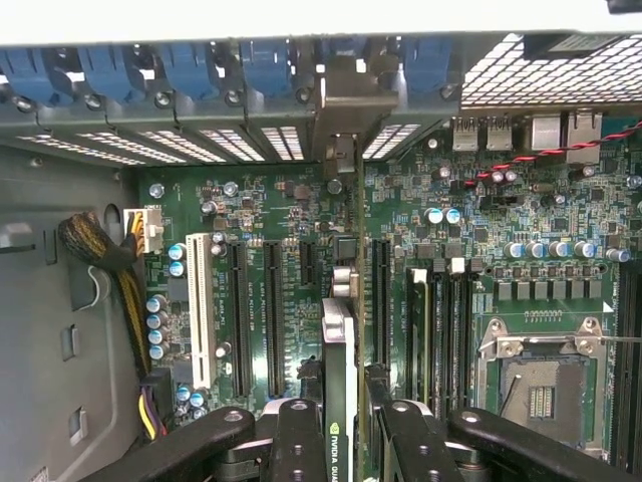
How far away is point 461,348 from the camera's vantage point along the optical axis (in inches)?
9.03

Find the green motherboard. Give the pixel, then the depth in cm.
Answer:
(262, 201), 22.5 cm

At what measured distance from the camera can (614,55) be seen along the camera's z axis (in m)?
0.127

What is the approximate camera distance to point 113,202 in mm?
210

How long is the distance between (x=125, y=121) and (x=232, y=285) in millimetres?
127

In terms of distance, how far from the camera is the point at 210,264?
0.224m

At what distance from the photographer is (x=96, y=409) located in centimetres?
19.1

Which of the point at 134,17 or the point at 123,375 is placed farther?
the point at 123,375

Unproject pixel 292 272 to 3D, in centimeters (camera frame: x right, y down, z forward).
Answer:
(-1.6, 1.5, 22.9)

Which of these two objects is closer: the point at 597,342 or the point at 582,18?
the point at 582,18

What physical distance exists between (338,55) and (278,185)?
0.393 feet

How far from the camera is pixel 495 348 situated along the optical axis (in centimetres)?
23.1

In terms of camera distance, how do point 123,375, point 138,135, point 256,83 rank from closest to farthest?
point 256,83, point 138,135, point 123,375

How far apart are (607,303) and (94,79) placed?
27.2 cm

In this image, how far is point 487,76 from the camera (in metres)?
0.146

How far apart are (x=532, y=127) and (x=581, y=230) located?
0.075m

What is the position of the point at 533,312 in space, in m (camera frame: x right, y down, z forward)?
(0.125, 0.039, 0.230)

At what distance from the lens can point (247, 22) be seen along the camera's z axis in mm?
72

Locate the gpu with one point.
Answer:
[341, 342]
